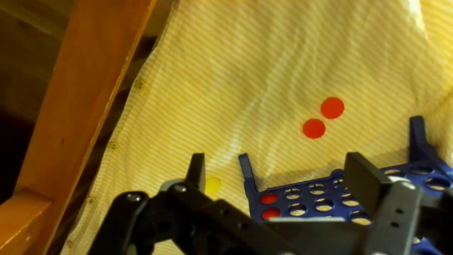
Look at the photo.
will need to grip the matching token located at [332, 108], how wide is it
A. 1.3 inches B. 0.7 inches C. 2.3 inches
A. 1.3 inches
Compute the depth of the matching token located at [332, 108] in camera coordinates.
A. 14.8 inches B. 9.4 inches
A. 14.8 inches
